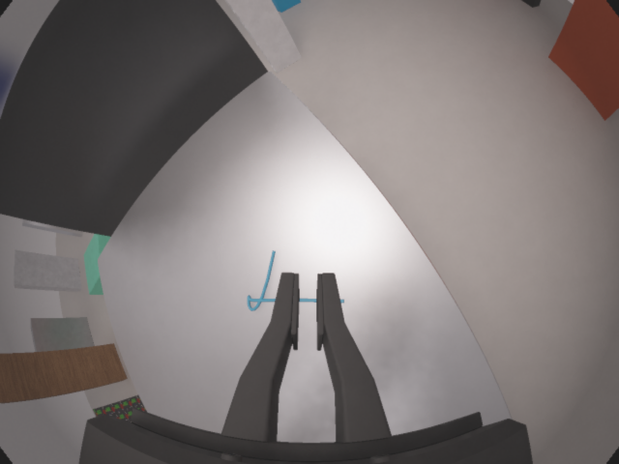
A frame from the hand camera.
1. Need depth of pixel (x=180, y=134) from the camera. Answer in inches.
Approx. 21.6 in
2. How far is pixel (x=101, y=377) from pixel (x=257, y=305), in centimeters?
Approx. 217.6 cm
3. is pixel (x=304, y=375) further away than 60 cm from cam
No
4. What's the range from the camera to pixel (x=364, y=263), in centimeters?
Approx. 30.3 cm
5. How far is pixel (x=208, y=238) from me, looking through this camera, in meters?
Approx. 0.392 m
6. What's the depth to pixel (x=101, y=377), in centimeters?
Approx. 113.7 cm
